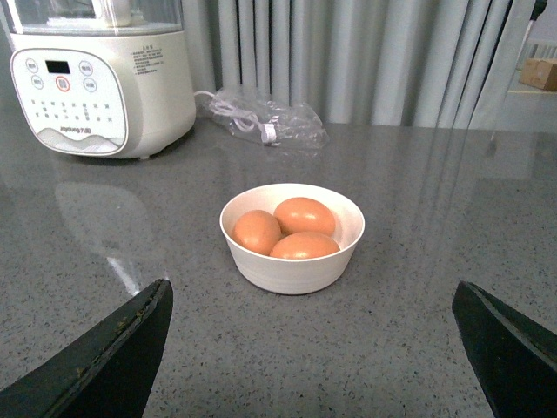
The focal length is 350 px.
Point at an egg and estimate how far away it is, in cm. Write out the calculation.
Location: (300, 246)
Edges: (274, 245), (338, 245)
Size in the image = 338 - 274 = 64 px
Real size ≈ 4.9 cm
Distance from the camera = focal length * real size / size in the image = 350 * 4.9 / 64 = 26.8 cm
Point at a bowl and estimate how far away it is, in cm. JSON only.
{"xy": [281, 276], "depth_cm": 25.3}
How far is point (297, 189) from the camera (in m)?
0.335
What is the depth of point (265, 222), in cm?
28.6
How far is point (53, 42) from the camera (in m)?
0.402
